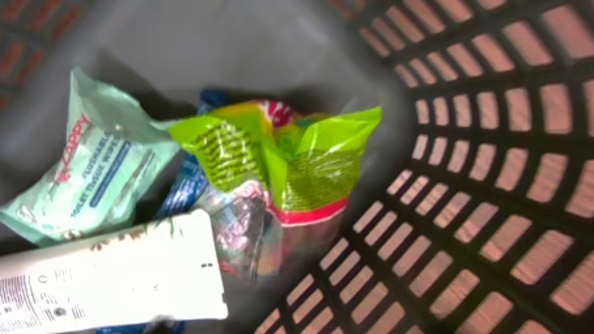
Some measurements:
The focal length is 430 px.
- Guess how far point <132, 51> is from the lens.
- About 29.3 cm from the camera.
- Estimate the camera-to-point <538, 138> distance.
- About 18.9 cm from the camera.
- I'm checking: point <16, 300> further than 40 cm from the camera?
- no
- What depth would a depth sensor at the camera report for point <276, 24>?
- Looks like 30.2 cm.
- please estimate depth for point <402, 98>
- Its depth is about 31.0 cm.
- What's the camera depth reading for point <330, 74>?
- About 31.1 cm from the camera.
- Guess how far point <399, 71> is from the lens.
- Depth: 28.9 cm.
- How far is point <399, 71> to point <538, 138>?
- About 11.9 cm.
